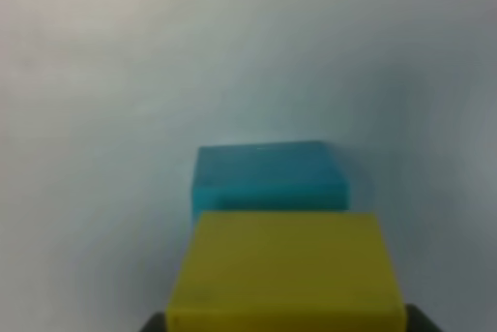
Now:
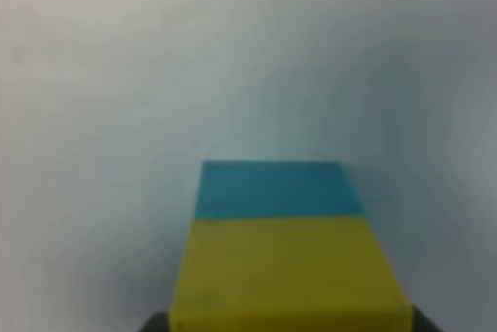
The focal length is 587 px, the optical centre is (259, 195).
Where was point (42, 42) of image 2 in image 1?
[43, 49]
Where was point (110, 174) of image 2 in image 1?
[109, 164]
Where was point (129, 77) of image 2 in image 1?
[120, 76]
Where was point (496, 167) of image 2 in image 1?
[453, 136]
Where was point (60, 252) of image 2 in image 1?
[69, 237]
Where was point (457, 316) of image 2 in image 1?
[431, 275]
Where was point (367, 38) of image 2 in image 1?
[327, 27]
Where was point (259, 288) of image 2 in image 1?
[239, 237]
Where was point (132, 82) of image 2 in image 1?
[124, 80]
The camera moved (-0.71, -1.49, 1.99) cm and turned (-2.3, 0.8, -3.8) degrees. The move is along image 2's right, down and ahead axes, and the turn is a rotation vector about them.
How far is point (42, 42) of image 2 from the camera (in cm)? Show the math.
In image 1: (43, 49)
Lens distortion: small
Without the rotation = (43, 49) rotated by (2.3, -0.8, 3.8) degrees = (42, 8)
Disparity in y = 8 - 42 = -34 px
Pixels from centre = 8 - 195 = -187 px
Depth = (focal length * move down - pixels from centre * move ahead) / disparity = (587 * (-1.49) - (-187) * 1.99) / (-34) = (-874.63 - (-372.13)) / (-34) = -502.5 / (-34) = 14.8 cm
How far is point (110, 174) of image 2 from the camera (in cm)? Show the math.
In image 1: (109, 164)
Lens distortion: small
Without the rotation = (109, 164) rotated by (2.3, -0.8, 3.8) degrees = (103, 130)
Disparity in y = 130 - 174 = -44 px
Pixels from centre = 130 - 195 = -65 px
Depth = (focal length * move down - pixels from centre * move ahead) / disparity = (587 * (-1.49) - (-65) * 1.99) / (-44) = (-874.63 - (-129.35)) / (-44) = -745.28 / (-44) = 16.9 cm
